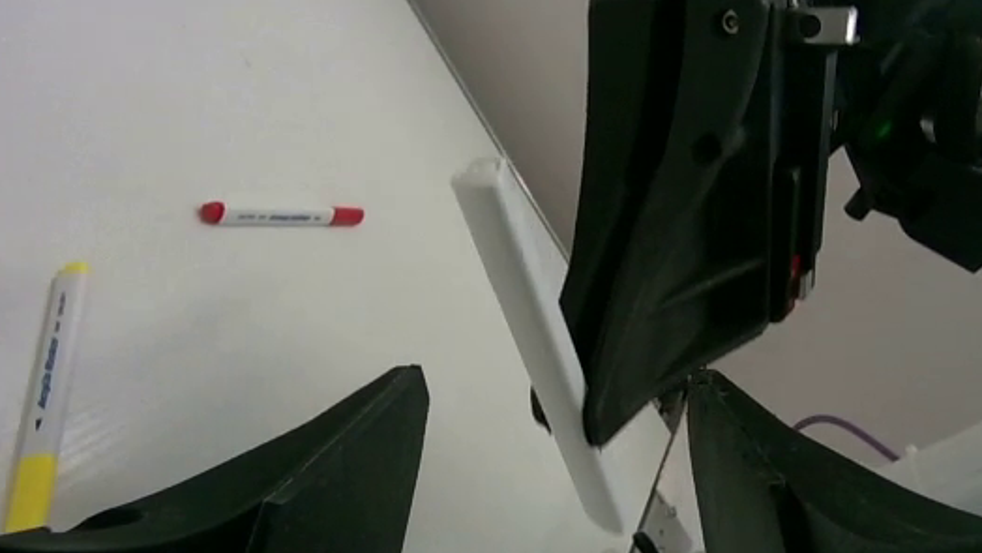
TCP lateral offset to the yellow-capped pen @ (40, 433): left by 21.2 cm
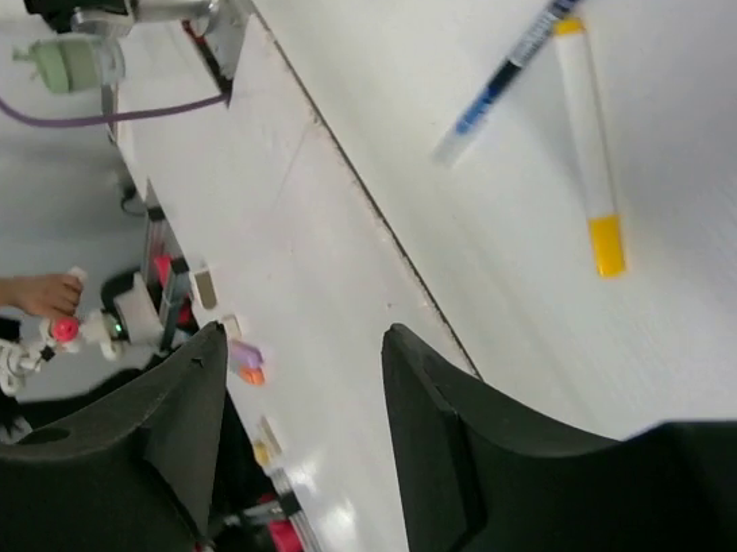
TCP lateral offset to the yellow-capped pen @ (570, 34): right by 12.0 cm
